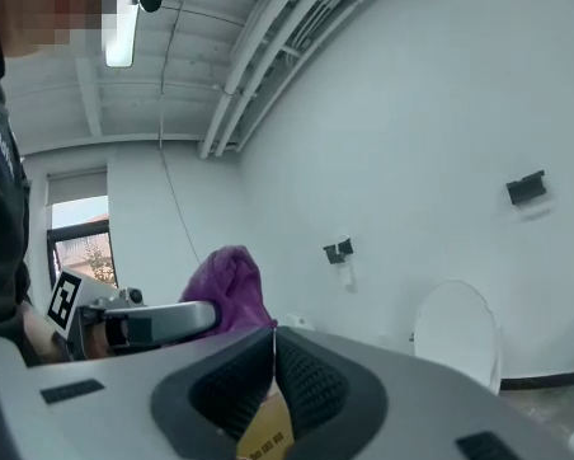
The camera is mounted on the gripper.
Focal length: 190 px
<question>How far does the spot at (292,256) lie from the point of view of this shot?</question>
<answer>1.8 m</answer>
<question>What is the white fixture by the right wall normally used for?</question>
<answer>It looks like a toilet, which is used for disposing of human waste.</answer>
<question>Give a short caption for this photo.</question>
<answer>Grippers in a white-walled bathroom</answer>
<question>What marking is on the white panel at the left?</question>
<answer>It has a black-and-white square marker, like a fiducial tag.</answer>
